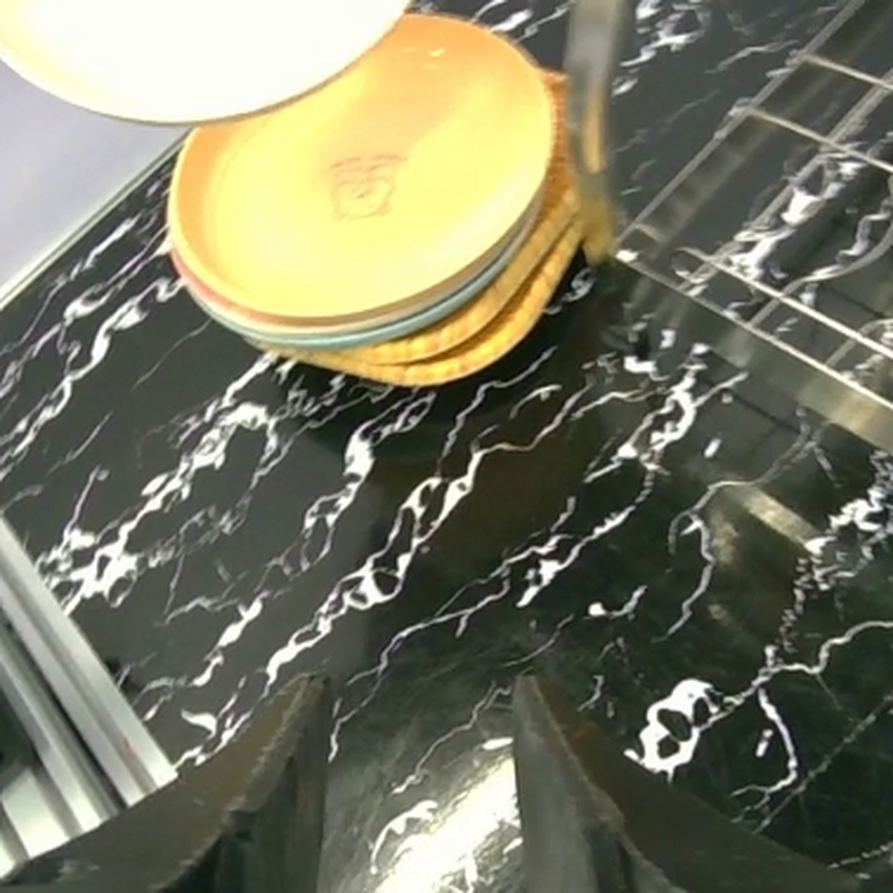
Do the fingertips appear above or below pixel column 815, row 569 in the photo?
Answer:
below
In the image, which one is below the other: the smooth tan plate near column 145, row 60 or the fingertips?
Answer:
the fingertips
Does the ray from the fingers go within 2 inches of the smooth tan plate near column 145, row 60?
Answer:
no
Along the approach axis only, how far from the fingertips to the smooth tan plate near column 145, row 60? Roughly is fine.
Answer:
about 32 centimetres
